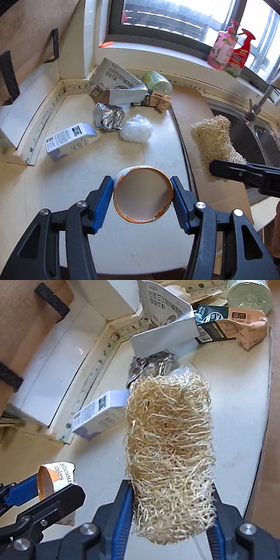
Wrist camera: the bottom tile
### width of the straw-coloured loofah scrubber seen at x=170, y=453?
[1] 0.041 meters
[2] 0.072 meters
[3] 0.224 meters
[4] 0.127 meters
1

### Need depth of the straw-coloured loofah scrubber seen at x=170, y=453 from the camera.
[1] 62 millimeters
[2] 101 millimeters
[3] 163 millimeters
2

